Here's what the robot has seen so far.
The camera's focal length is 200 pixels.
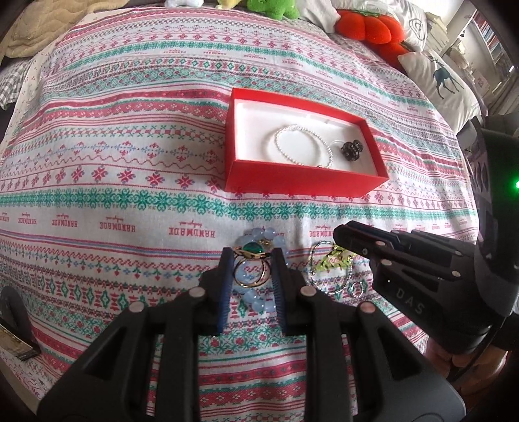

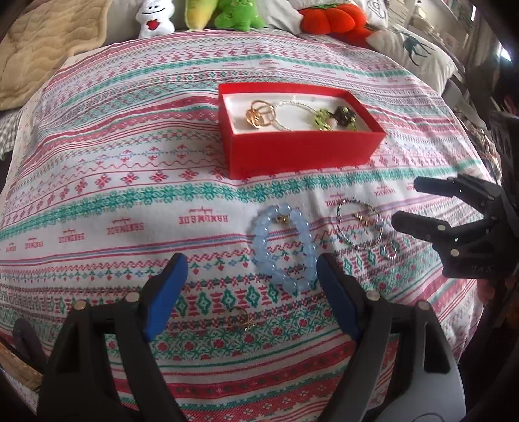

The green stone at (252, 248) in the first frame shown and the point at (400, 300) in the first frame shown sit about 93 mm from each other.
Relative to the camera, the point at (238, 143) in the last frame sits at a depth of 155 mm.
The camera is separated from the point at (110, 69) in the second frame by 272 mm.
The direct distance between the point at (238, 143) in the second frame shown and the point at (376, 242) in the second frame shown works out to 165 mm.
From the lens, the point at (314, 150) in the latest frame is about 183 mm away.
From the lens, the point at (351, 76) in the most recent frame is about 361 mm away.
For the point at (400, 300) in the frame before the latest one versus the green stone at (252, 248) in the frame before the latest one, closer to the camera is the point at (400, 300) in the frame before the latest one.
